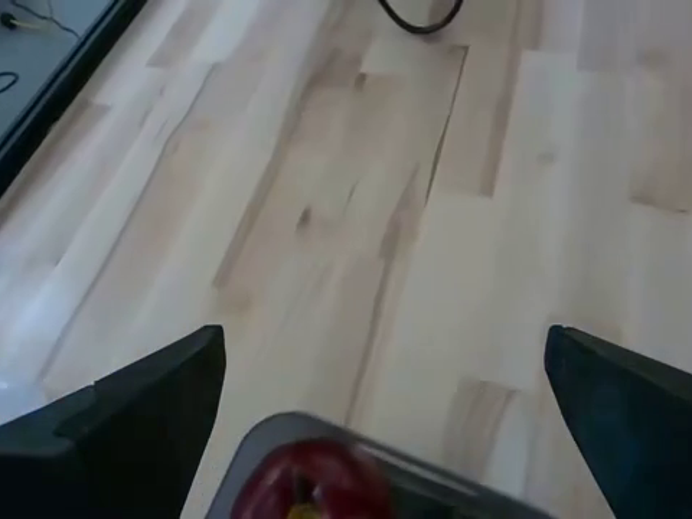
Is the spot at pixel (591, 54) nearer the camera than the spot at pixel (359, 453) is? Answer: nope
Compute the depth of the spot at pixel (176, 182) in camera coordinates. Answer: 382 mm
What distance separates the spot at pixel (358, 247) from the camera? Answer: 326 mm
